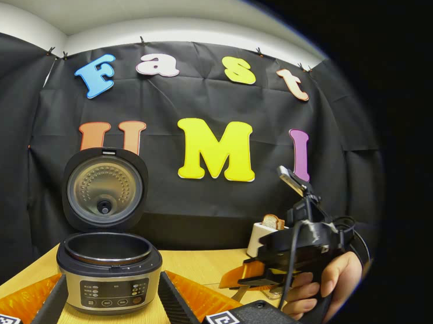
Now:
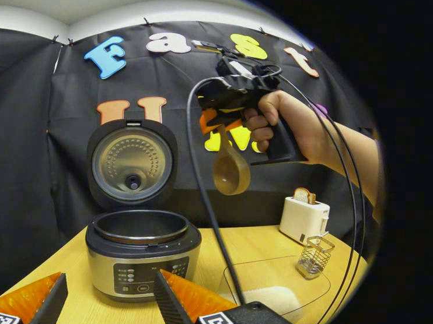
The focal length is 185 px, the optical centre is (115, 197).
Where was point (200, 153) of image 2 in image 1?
[172, 180]
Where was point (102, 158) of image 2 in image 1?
[77, 182]
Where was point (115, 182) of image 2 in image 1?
[87, 206]
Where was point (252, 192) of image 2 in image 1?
[220, 218]
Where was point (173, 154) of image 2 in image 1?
[144, 182]
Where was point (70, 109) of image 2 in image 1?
[54, 127]
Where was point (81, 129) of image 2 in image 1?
[62, 148]
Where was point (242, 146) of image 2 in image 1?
[214, 174]
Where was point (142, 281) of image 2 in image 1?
[106, 297]
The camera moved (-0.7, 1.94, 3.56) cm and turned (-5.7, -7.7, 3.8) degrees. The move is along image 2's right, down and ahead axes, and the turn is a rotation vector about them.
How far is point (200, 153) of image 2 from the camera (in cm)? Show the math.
Same point in image 1: (172, 180)
Lens distortion: too large to triangulate
Depth by eye ~ 62.1 cm
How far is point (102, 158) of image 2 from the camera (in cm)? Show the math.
Same point in image 1: (77, 182)
Lens distortion: too large to triangulate
Depth by eye ~ 40.1 cm
